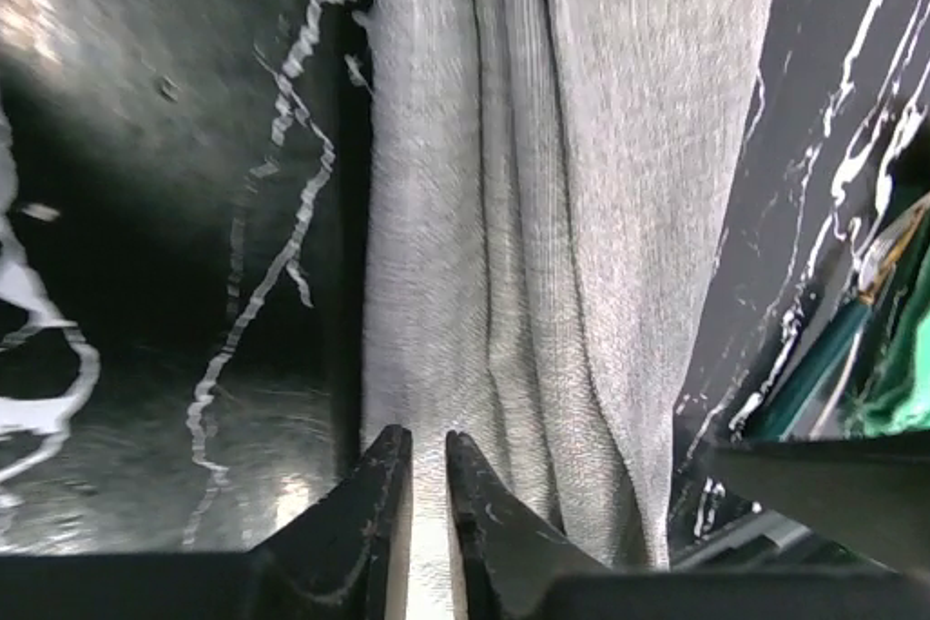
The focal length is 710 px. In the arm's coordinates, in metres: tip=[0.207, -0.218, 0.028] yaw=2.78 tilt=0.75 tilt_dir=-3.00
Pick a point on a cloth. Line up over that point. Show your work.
Cloth: pixel (566, 57)
Going straight down, the gripper lands at: (417, 434)
Gap right in the picture ~ 0.021 m
Gap up in the picture ~ 0.075 m
Picture right, in the arm's axes = (cos(yaw), sin(yaw)) = (cos(2.78), sin(2.78)) = (-0.935, 0.354)
Picture up, in the arm's axes = (-sin(yaw), cos(yaw)) = (-0.354, -0.935)
Move = gap right * picture right + gap up * picture up = 0.021 * (-0.935, 0.354) + 0.075 * (-0.354, -0.935) = (-0.046, -0.063) m
New position = tip + move = (0.207, -0.218) + (-0.046, -0.063) = (0.161, -0.281) m
Distance to move = sqrt((-0.046)**2 + (-0.063)**2) = 0.078 m
Already lined up (within 0.02 m)? 0.078 >= 0.02, so no
